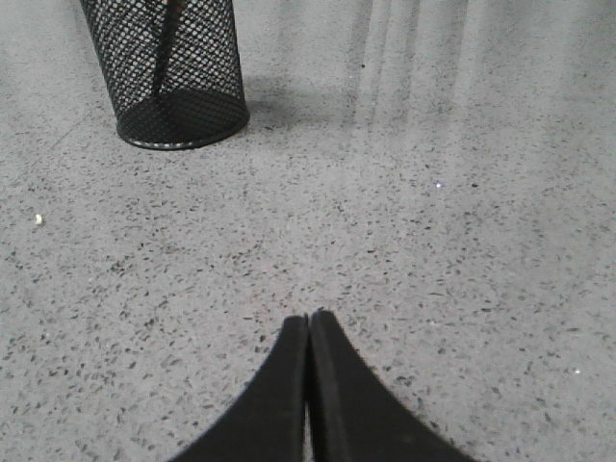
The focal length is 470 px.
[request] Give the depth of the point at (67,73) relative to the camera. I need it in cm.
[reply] 38 cm
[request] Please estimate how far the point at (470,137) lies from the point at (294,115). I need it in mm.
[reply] 110 mm
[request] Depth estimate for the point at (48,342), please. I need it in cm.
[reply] 17 cm
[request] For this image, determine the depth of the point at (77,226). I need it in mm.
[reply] 218 mm
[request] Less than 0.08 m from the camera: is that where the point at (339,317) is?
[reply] no
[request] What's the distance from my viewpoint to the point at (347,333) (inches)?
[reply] 6 in
